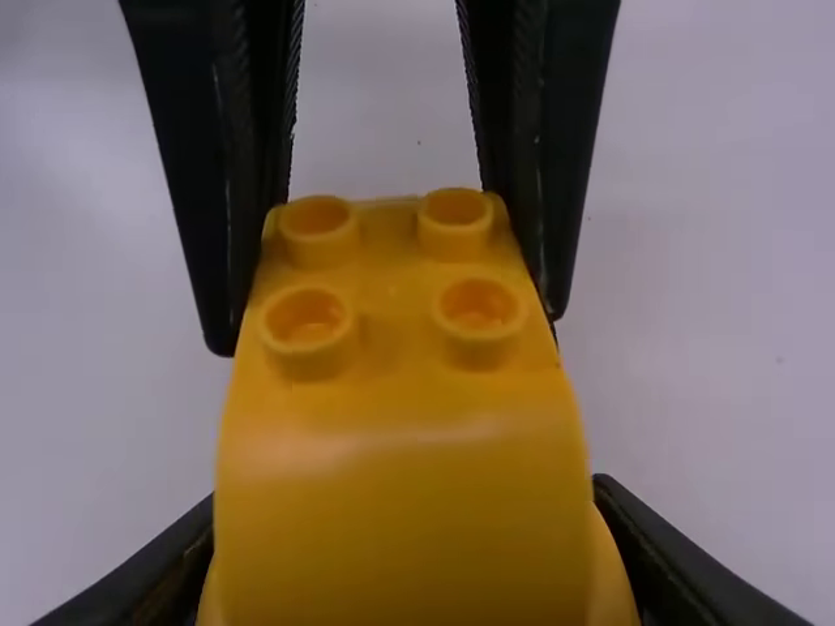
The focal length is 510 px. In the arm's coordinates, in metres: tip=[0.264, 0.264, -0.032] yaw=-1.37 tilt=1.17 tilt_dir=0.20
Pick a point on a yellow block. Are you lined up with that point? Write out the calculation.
Yellow block: at (405, 483)
Where the gripper would land if lowered vertically: (422, 506)
Gap right in the picture ≈ -0.002 m
Gap up in the picture ≈ -0.014 m (measured in the arm's xy plane; from this camera angle, the point appears above the landing spot)
Picture right, in the arm's axes = (cos(yaw), sin(yaw)) = (cos(-1.37), sin(-1.37)) = (0.199, -0.980)
Picture up, in the arm's axes = (-sin(yaw), cos(yaw)) = (0.980, 0.199)
Move = gap right × picture right + gap up × picture up = -0.002 × (0.199, -0.980) + (-0.014) × (0.980, 0.199) = (-0.014, -0.001) m
Goal = tip + move = (0.264, 0.264) + (-0.014, -0.001) = (0.250, 0.263) m
Length of the move = √((-0.014)² + (-0.001)²) = 0.014 m
Lined up (within 0.02 m)? 0.014 < 0.02, so yes
